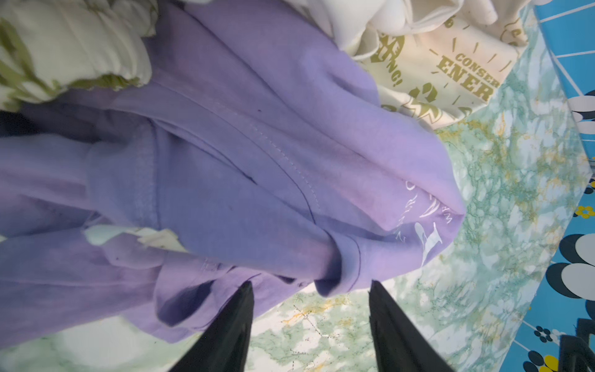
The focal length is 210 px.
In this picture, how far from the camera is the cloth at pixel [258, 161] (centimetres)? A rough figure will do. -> about 10 cm
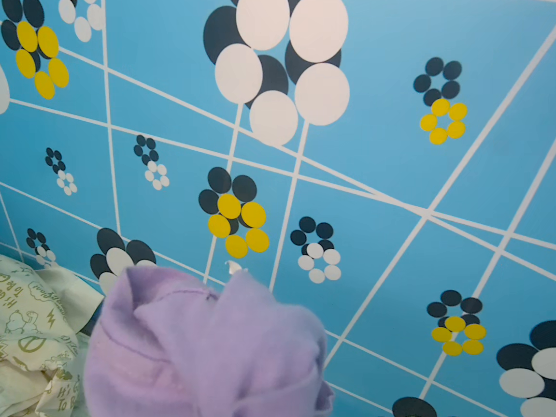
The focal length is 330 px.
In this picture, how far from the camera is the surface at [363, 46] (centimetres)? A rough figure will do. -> about 31 cm
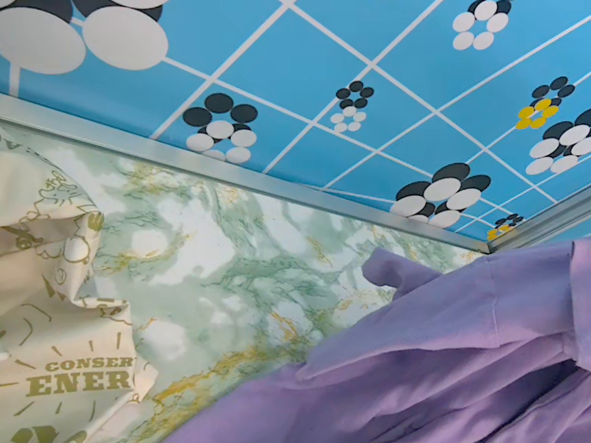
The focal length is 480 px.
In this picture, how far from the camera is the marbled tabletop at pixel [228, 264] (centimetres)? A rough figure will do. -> about 46 cm
